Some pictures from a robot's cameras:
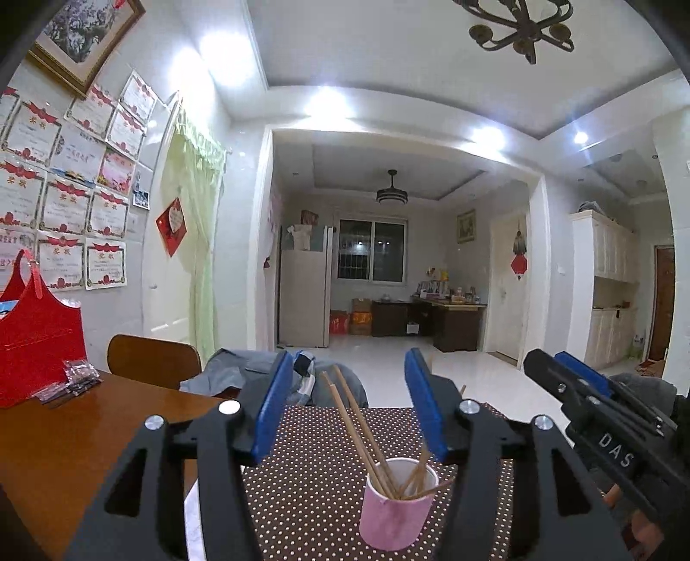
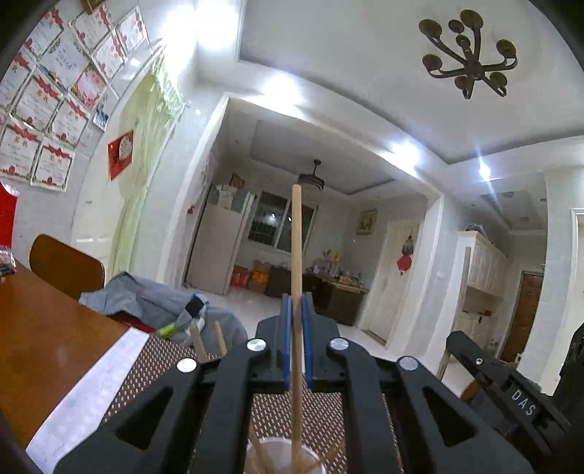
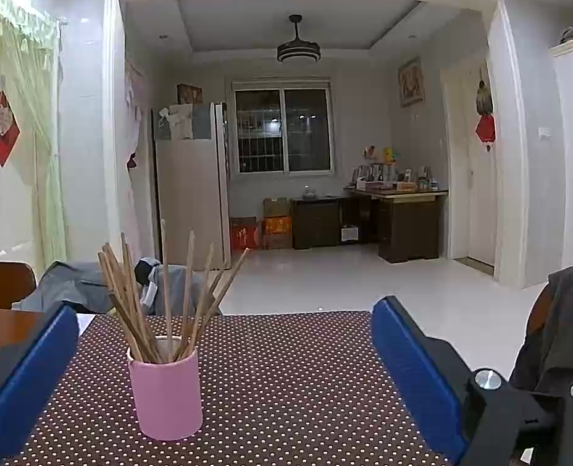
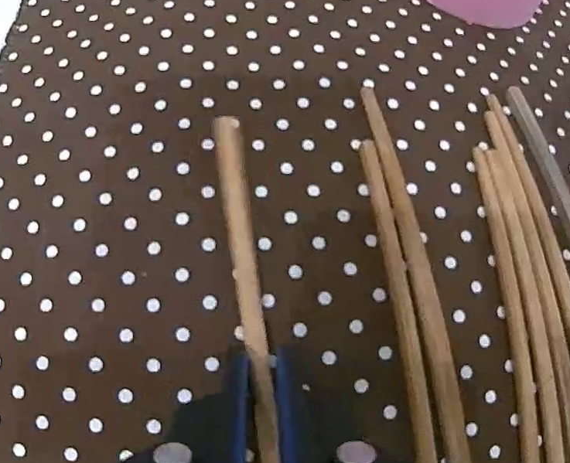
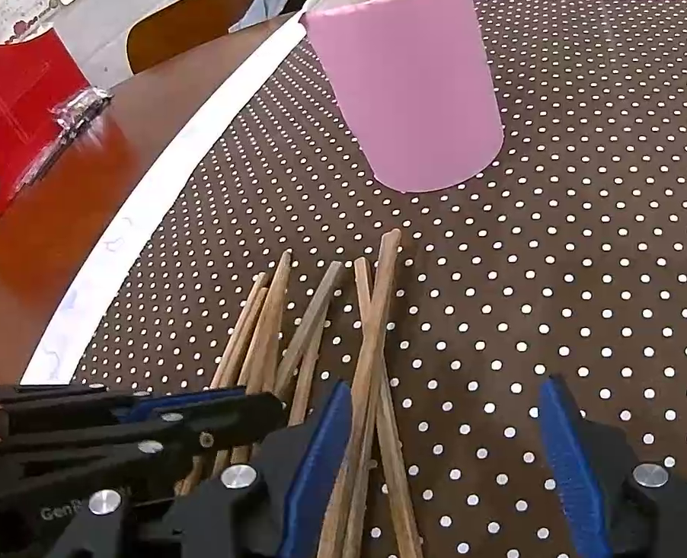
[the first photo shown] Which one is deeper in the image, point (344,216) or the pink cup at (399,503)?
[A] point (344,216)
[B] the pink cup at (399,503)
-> [A]
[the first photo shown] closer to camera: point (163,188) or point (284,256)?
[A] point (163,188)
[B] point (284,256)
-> [A]
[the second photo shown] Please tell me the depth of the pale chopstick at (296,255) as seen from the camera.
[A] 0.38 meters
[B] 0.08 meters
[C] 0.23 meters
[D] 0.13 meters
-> [D]
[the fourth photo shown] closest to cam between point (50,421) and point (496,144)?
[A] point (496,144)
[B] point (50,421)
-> [B]
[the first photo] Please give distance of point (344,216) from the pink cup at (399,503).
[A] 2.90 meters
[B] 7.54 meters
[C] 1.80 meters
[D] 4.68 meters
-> [D]
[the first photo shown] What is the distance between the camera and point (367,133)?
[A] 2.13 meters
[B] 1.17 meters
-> [A]
